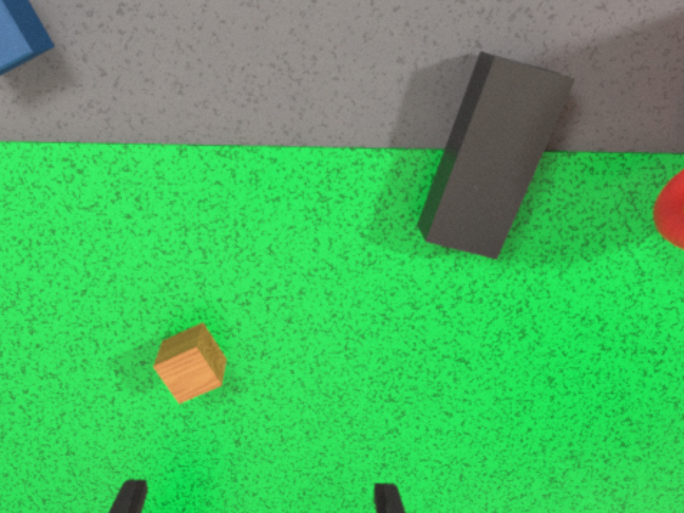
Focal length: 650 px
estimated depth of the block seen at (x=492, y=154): 9.7 inches
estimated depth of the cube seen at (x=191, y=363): 10.6 inches
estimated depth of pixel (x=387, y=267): 11.1 inches
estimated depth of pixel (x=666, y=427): 12.8 inches
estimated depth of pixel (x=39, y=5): 9.2 inches
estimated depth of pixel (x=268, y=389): 11.9 inches
